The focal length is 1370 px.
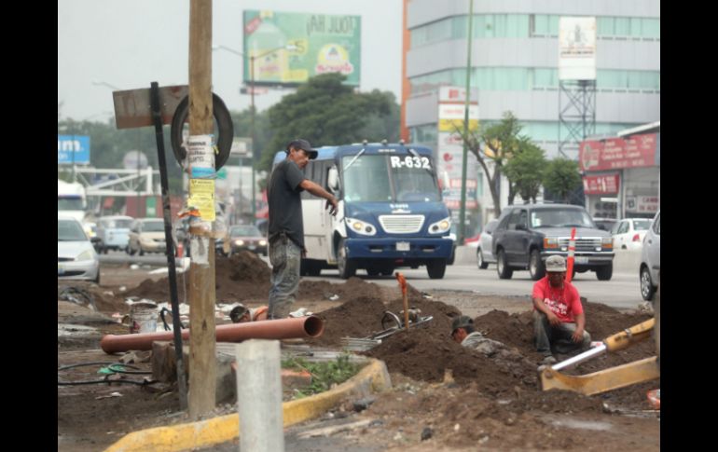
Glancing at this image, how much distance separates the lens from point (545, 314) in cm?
1272

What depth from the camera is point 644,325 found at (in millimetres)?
9375

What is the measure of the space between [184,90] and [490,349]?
3700mm

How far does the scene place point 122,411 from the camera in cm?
1072

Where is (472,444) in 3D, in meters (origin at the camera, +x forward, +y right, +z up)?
(7.96, 0.66, -1.27)

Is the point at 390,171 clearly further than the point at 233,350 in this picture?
Yes

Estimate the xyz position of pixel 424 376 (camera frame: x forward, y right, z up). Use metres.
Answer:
(10.65, 0.51, -1.18)

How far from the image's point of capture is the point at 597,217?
7075 cm

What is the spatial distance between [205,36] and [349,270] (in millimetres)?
20976

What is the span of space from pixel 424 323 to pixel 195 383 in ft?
15.8

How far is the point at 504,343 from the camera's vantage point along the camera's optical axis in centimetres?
1359

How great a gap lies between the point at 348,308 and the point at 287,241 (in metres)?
3.71

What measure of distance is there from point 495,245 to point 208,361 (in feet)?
78.0

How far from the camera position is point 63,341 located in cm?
1558

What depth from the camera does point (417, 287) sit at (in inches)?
1069

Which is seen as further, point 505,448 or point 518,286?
point 518,286

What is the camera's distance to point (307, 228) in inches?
1331

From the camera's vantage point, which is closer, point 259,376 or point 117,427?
point 259,376

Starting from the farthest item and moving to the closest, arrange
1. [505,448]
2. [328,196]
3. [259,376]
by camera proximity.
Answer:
[328,196], [505,448], [259,376]

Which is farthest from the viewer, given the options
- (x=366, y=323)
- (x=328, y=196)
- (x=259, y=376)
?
(x=366, y=323)

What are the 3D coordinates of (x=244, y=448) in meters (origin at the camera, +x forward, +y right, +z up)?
(5.88, -0.49, -0.96)

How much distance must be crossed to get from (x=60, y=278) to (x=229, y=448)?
2050 centimetres

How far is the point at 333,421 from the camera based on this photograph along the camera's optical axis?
914 cm
